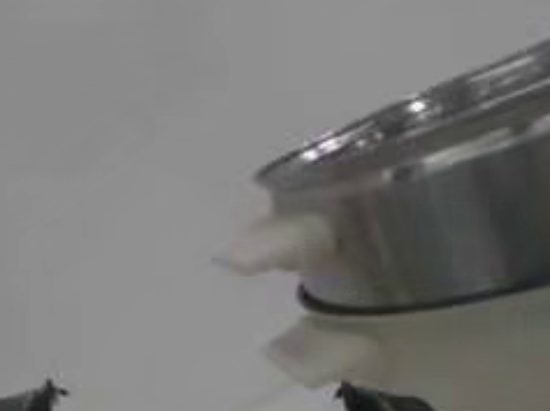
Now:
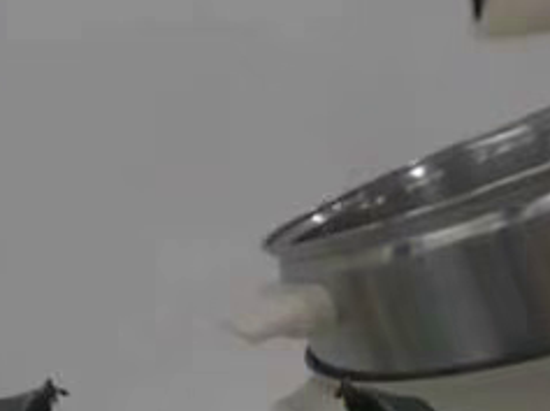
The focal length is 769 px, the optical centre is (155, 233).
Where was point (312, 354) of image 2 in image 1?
[305, 291]
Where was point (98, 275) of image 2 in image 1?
[80, 228]
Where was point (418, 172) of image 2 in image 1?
[418, 107]
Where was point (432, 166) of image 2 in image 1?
[432, 100]
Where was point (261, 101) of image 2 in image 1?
[247, 47]
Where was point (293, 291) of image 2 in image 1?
[287, 222]
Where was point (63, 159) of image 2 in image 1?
[42, 107]
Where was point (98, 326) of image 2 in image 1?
[80, 281]
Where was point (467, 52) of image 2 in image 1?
out of view
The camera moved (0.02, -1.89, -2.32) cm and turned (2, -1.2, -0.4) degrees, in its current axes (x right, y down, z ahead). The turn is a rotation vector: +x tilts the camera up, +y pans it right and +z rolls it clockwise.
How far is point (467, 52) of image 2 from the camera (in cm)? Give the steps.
Same point in image 1: out of view, so can't triangulate
Estimated depth ≈ 81.6 cm
